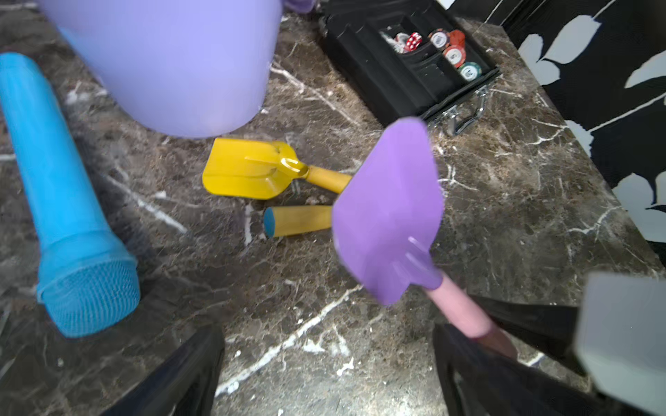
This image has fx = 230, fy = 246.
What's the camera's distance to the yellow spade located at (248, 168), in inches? It's about 9.0 inches away.
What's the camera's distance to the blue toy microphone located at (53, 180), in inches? It's about 6.5 inches away.
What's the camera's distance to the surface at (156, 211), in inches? It's about 8.3 inches away.
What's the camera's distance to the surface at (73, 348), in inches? It's about 6.4 inches away.
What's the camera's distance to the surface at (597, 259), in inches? It's about 14.5 inches away.
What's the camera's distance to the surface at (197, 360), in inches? It's about 3.0 inches away.
